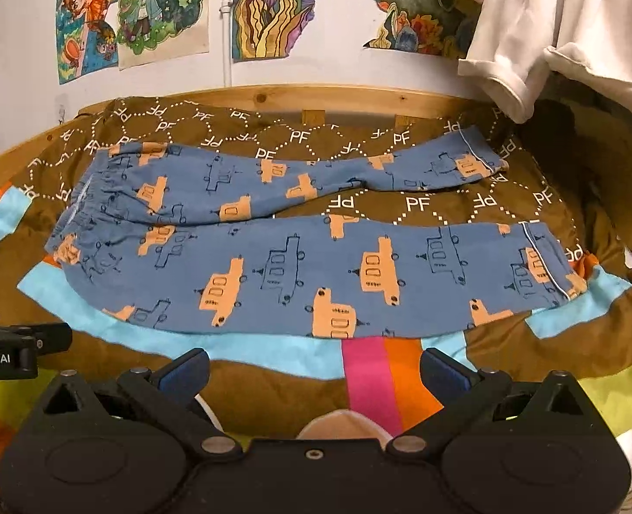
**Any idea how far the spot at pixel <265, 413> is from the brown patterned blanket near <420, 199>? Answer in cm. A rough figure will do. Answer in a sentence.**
The vector from the spot at pixel <265, 413> to the brown patterned blanket near <420, 199> has a length of 32 cm.

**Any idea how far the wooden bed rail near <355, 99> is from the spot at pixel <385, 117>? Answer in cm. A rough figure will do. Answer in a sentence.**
The vector from the wooden bed rail near <355, 99> to the spot at pixel <385, 117> has a length of 7 cm.

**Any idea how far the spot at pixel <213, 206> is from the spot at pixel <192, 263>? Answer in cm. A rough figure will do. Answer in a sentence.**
The vector from the spot at pixel <213, 206> to the spot at pixel <192, 263> has a length of 9 cm.

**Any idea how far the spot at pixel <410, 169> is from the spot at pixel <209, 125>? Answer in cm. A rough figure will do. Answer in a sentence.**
The vector from the spot at pixel <410, 169> to the spot at pixel <209, 125> has a length of 36 cm.

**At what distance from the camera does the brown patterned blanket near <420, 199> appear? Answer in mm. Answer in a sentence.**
The camera is separated from the brown patterned blanket near <420, 199> by 415 mm.

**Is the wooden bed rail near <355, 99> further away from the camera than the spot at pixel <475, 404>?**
yes

